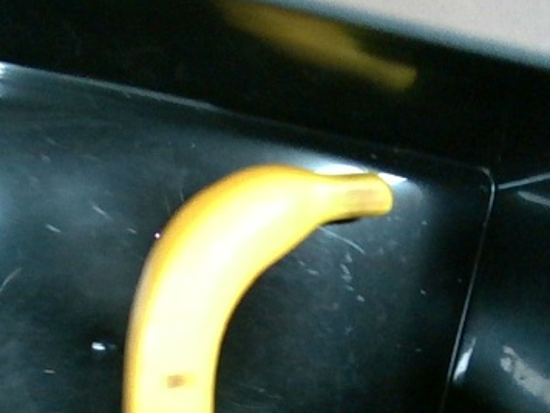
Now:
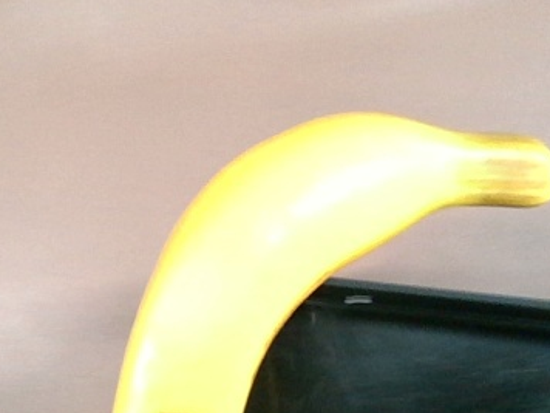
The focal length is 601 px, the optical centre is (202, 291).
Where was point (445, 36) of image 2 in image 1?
out of view
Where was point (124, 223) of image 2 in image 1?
out of view
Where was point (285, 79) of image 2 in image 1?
out of view
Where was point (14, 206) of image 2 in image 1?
out of view
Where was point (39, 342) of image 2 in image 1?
out of view
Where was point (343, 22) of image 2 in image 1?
out of view
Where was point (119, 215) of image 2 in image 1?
out of view
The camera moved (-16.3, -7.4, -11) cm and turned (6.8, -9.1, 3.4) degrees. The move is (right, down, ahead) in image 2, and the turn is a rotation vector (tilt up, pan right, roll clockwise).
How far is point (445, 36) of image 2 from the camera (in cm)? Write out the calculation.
Match in image 1: out of view, so can't triangulate
Depth by eye ≈ 37.6 cm
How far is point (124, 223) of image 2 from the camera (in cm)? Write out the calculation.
Match in image 1: out of view, so can't triangulate
Depth by eye ≈ 39.9 cm
